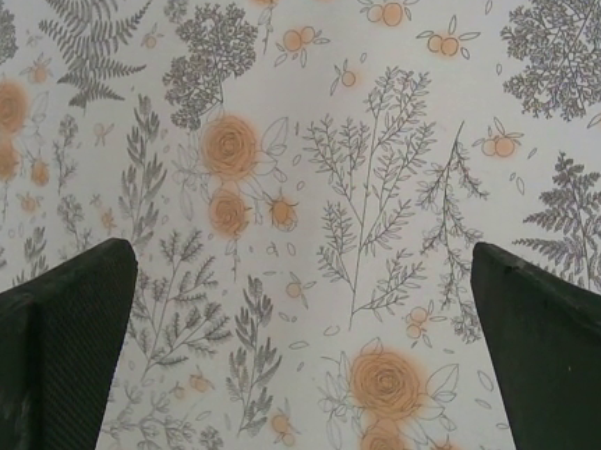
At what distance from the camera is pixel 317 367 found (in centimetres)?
34.6

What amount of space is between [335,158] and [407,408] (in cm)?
15.3

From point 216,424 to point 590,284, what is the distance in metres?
0.250

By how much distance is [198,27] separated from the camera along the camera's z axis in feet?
1.120

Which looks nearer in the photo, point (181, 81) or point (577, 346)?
point (577, 346)

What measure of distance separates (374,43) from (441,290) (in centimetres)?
14.5

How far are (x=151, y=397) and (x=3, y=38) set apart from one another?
11.45 inches

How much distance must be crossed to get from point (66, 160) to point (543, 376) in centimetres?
37.1

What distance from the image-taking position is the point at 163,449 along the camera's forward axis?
0.400m

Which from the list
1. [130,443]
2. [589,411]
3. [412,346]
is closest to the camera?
[589,411]

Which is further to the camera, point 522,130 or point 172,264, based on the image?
point 172,264

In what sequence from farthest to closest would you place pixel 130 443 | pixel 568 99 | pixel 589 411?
pixel 130 443 → pixel 568 99 → pixel 589 411

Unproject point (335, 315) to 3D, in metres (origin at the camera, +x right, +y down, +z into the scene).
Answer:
(0.021, 0.055, 0.337)

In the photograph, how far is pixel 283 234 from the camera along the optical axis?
34.1 centimetres

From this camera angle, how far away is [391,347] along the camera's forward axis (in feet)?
1.073

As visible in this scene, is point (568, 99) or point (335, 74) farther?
point (335, 74)

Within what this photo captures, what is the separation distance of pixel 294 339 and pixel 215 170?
0.389 ft

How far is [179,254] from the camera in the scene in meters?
0.371

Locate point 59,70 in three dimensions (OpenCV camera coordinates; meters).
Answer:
(-0.175, -0.112, 0.386)

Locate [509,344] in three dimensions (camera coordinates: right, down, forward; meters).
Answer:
(0.046, 0.026, 0.123)

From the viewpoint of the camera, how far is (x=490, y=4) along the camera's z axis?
279 millimetres

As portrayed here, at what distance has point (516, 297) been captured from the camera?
0.117 m

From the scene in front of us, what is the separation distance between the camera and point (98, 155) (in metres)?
0.384
